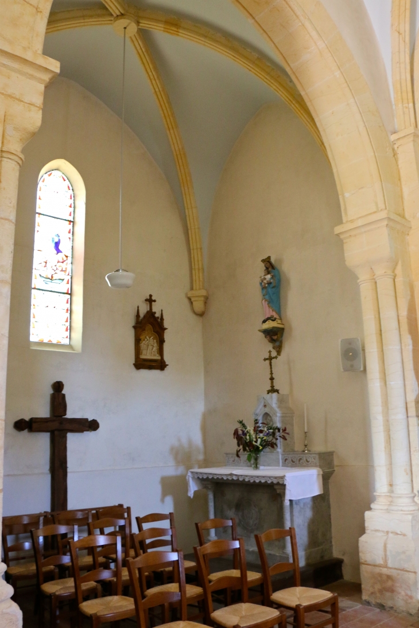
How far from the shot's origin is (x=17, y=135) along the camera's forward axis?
10.7ft

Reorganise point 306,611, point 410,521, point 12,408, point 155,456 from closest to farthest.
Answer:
point 306,611 < point 410,521 < point 12,408 < point 155,456

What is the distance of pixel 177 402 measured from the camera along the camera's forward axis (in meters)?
9.22

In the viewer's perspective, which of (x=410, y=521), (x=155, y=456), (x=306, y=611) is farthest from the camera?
(x=155, y=456)

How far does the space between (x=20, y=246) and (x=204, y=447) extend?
14.1 ft

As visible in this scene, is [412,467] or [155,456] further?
[155,456]

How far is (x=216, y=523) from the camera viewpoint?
5.32 metres

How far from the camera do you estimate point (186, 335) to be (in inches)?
379

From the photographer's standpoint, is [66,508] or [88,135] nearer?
[66,508]

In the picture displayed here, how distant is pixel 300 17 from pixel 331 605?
548 centimetres

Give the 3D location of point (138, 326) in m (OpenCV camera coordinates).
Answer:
(-1.12, 0.19, 8.91)

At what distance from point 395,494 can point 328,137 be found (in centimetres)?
384

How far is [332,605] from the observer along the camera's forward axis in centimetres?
428

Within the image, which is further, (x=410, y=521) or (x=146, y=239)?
(x=146, y=239)

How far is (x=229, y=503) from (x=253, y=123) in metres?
5.95

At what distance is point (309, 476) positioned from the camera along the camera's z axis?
22.1 ft

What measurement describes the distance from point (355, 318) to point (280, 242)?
1820 millimetres

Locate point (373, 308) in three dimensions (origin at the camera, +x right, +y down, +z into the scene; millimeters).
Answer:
(1756, -55, 6078)

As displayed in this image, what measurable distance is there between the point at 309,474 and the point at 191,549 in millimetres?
2878

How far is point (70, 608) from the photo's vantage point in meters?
5.45

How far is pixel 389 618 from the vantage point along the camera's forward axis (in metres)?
5.22

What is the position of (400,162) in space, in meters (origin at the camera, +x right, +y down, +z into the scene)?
(2.15, -1.71, 6.43)

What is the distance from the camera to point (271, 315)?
8.27 meters
